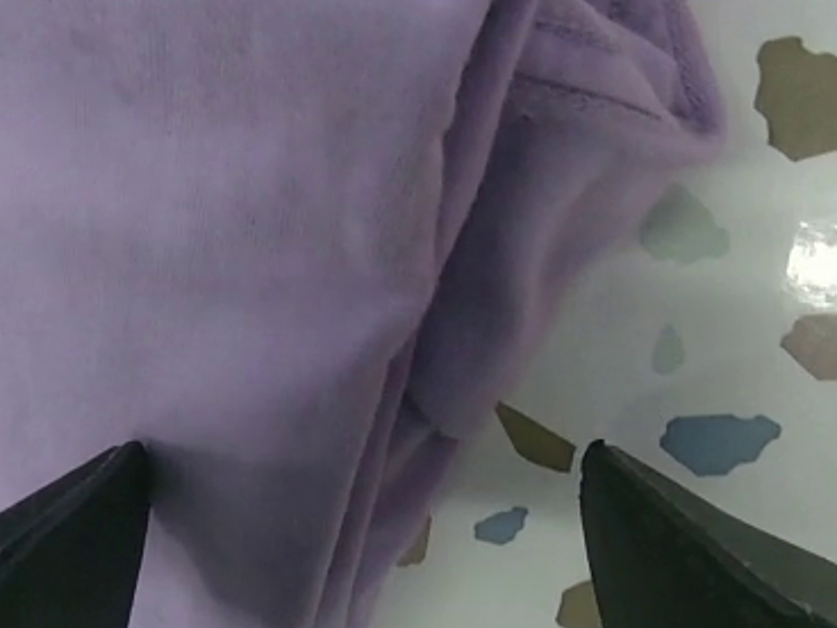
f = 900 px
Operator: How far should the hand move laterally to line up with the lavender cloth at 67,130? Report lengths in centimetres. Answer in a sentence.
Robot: To be in line with the lavender cloth at 67,130, the fingertips should slide 3.7 centimetres to the left.
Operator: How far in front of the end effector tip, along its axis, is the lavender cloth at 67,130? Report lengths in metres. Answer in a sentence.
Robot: The gripper's remaining advance to be level with the lavender cloth at 67,130 is 0.013 metres.
